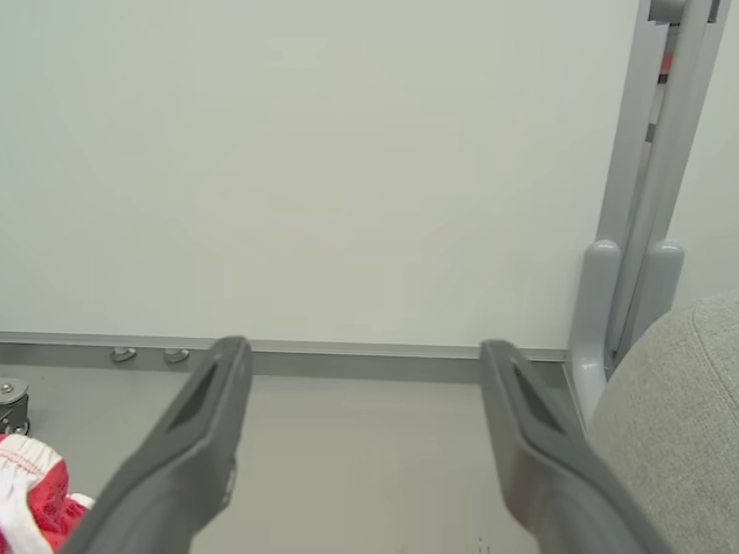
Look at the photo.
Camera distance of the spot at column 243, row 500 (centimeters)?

Approx. 62.7 centimeters.

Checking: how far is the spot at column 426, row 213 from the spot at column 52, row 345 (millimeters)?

Approx. 639 millimeters.

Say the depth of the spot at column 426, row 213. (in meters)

Approx. 0.651 meters.

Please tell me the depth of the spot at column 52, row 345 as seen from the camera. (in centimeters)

Approx. 88.2 centimeters.

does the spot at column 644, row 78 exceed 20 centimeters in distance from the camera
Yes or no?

Yes.

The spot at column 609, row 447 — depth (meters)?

Approx. 0.383 meters.

